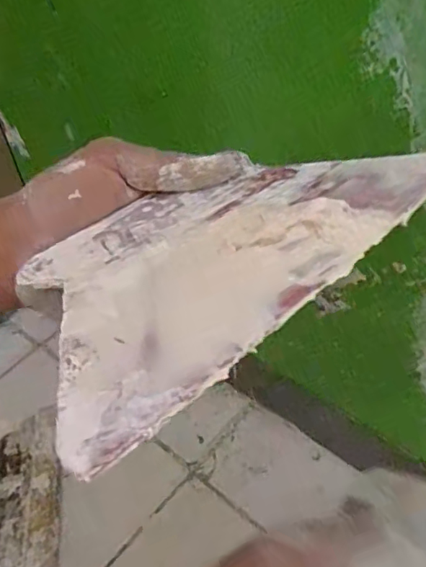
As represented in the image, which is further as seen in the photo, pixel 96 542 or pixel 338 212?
pixel 96 542

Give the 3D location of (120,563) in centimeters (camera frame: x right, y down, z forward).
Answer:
(-10.0, 30.3, 58.6)

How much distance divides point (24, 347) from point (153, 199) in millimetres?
582

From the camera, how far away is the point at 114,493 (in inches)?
25.05

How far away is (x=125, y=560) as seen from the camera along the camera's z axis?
588 mm

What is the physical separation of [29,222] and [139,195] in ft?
0.192

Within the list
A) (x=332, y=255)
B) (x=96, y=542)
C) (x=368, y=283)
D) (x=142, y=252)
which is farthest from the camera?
(x=96, y=542)

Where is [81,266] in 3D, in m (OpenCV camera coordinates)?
(-0.061, -0.008, 0.250)

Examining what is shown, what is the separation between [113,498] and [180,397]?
1.695 ft

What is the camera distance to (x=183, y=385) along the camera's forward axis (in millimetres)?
177

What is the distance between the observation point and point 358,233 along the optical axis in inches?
8.89

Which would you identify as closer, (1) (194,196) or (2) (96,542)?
(1) (194,196)

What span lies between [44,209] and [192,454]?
46.2cm

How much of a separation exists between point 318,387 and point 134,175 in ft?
1.206

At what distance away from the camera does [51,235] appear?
0.281 m

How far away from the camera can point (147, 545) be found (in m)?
0.598

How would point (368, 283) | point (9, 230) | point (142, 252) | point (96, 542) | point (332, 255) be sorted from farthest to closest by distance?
point (96, 542)
point (368, 283)
point (9, 230)
point (142, 252)
point (332, 255)

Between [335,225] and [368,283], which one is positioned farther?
[368,283]

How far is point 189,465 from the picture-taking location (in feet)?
2.132

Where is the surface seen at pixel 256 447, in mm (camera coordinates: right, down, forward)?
(53, 197, 653)

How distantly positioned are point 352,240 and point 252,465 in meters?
0.479

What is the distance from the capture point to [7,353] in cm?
78.8

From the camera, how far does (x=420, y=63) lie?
0.299 metres
